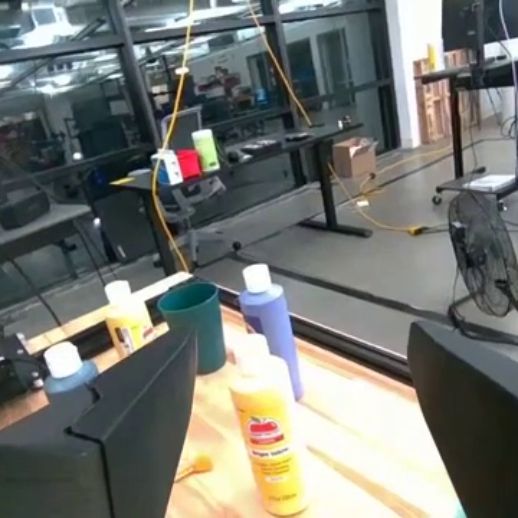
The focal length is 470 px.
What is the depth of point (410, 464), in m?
0.426
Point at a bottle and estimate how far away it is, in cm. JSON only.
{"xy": [259, 387], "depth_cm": 35.7}
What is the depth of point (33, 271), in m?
3.591
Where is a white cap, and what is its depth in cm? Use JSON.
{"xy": [61, 357], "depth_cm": 42.0}
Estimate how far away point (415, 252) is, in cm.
294.9
